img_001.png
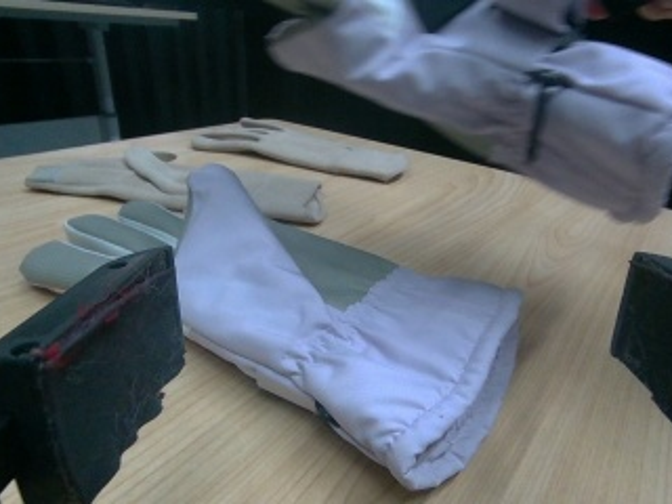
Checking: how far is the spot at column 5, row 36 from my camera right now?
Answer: 142.7 centimeters
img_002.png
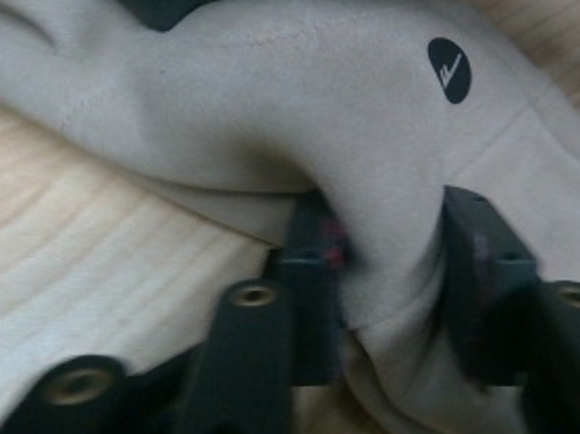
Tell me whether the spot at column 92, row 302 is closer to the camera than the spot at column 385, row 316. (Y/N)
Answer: N
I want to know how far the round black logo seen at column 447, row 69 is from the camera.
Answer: 9.9 centimeters
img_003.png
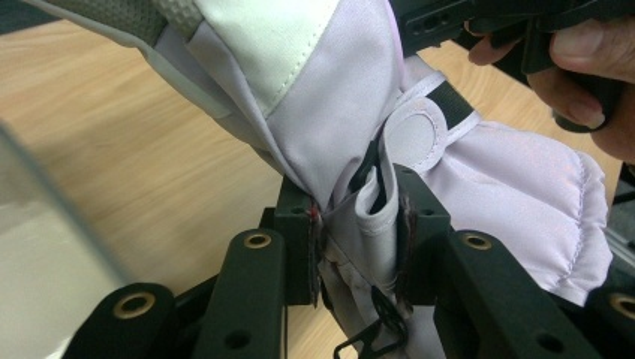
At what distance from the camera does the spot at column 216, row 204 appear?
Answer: 27.3 centimeters
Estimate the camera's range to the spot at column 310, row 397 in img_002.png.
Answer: 9.2 centimeters
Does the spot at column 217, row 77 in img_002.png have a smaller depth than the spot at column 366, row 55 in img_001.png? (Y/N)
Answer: Y
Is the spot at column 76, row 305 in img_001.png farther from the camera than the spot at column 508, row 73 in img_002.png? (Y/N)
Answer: N
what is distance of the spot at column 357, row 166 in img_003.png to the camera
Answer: 8.9 centimeters
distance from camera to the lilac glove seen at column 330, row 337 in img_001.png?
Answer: 16.9 centimeters
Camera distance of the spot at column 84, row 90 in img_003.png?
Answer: 31.5 centimeters
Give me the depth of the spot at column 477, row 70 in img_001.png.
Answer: 16.8 centimeters
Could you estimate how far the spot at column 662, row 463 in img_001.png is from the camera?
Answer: 15.6 centimeters
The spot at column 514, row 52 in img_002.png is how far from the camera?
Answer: 12.9 centimeters
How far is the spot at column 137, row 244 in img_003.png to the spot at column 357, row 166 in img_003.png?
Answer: 21.7 centimeters
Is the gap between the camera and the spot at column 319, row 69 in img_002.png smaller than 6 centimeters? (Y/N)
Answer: N
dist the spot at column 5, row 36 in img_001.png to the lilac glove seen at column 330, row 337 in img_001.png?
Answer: 176.0 centimeters
